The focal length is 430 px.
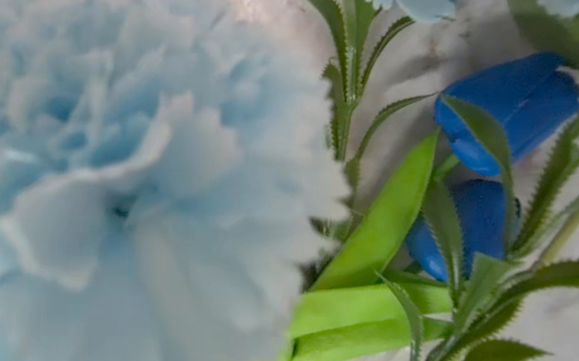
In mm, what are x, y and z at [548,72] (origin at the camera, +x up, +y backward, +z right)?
(36, -169, 85)

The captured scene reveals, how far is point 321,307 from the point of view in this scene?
0.685 ft

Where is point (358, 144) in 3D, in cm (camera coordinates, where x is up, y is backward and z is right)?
(1.6, -20.6, 2.8)

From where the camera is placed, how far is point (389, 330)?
0.675 ft

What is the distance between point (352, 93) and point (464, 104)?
0.039 m

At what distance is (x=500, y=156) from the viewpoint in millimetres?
160

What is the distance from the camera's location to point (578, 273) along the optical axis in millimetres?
167

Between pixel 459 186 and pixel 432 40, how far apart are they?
56mm

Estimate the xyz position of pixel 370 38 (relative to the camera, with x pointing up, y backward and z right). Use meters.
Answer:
(0.056, -0.186, 0.032)

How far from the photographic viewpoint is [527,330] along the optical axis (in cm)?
22.5

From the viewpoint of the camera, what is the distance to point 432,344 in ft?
0.750

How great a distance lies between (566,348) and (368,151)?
111 millimetres

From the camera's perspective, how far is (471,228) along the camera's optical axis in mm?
179

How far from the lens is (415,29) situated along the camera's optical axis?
188mm

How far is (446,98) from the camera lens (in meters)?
0.168

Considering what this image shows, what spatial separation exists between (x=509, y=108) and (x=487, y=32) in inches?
1.47
